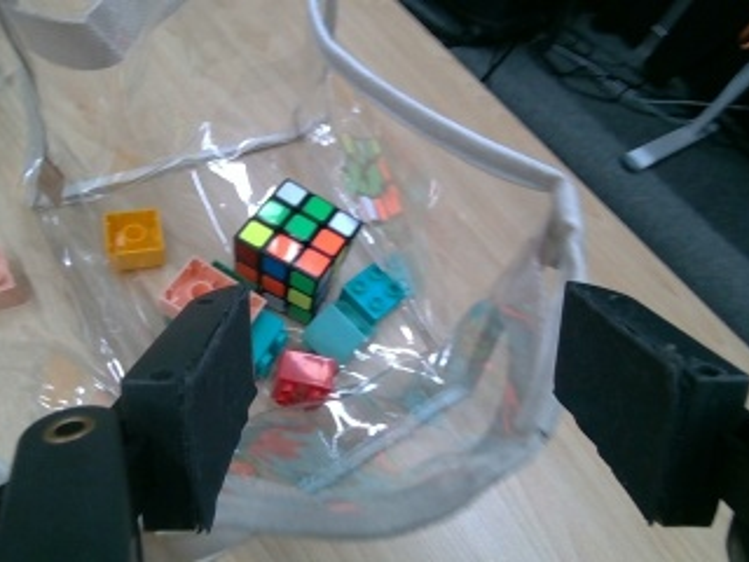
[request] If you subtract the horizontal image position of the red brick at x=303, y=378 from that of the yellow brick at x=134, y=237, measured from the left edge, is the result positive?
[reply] no
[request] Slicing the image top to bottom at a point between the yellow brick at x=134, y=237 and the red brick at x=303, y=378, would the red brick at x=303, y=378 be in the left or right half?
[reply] right
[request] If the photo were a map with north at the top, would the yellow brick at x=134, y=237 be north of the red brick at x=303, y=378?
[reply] yes
